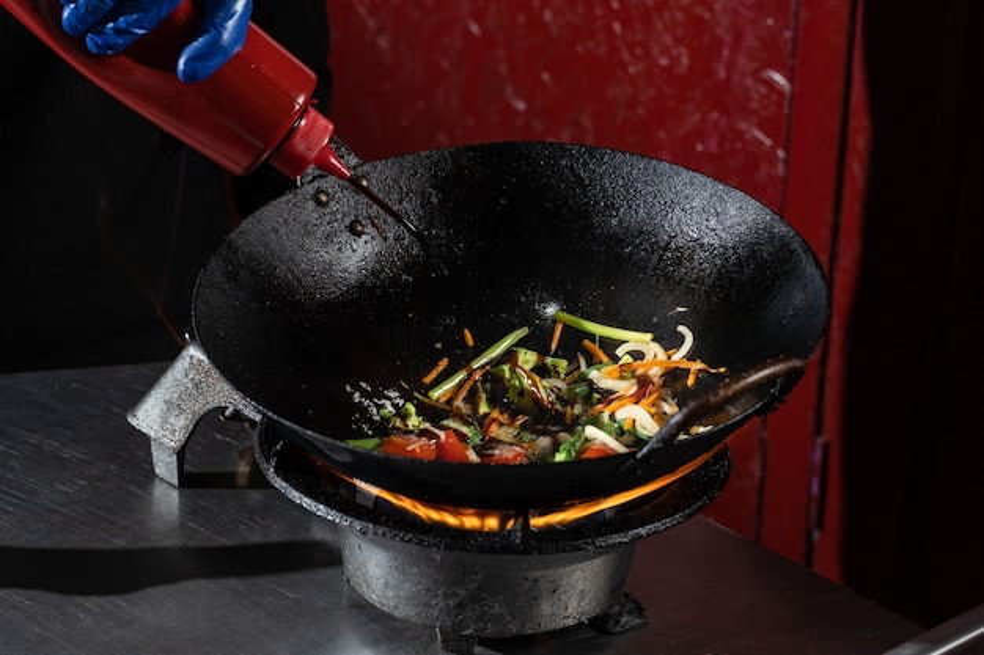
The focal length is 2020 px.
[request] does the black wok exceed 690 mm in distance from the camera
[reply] Yep.
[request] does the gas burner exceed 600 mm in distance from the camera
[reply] Yep.
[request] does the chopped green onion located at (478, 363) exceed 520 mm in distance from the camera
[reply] Yep.
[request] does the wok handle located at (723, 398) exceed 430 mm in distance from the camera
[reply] Yep.
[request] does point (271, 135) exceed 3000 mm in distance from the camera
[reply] Nope.
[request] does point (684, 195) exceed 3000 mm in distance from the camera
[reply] Nope.
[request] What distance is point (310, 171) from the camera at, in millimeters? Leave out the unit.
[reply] 1154
